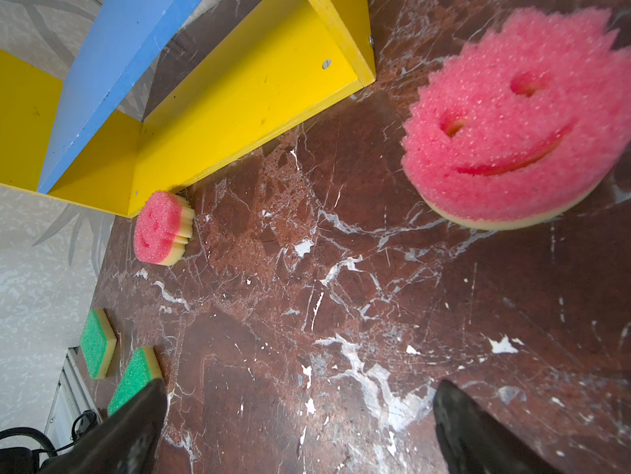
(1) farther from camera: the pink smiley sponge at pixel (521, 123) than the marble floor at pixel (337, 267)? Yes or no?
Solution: no
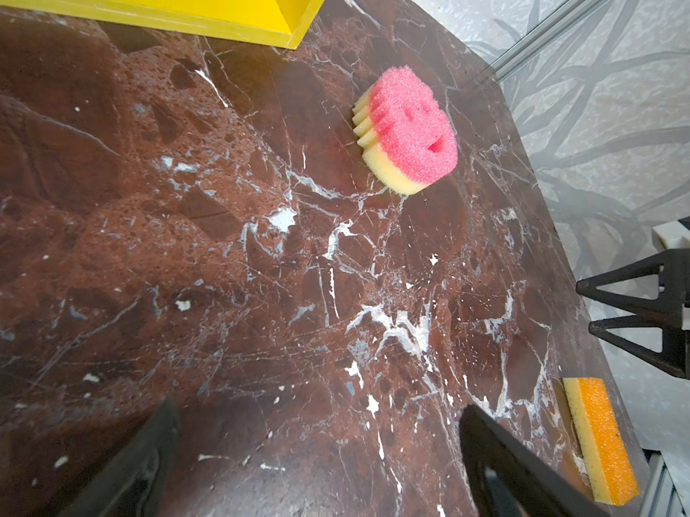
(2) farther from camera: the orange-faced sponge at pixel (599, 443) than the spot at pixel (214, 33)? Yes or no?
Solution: yes
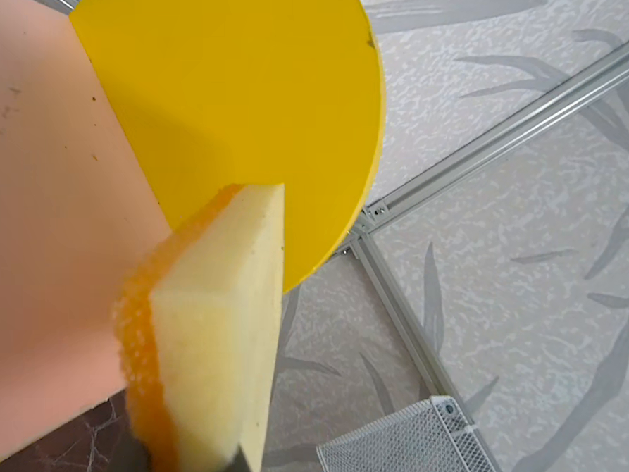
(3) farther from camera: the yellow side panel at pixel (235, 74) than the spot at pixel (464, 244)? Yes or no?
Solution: no
